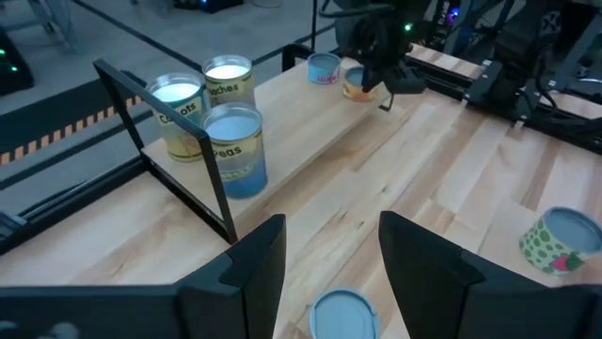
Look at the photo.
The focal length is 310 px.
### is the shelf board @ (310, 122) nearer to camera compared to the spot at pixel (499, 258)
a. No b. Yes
a

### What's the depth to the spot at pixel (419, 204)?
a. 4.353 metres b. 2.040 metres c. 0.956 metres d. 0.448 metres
d

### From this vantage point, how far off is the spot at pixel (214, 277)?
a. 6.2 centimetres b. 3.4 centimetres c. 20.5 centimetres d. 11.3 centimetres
a

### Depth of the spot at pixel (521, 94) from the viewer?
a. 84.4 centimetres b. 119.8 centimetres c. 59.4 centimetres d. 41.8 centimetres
c

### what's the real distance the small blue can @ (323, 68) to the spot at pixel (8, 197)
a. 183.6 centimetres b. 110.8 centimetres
a

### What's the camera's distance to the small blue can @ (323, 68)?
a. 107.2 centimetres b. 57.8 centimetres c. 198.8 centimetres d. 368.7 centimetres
b

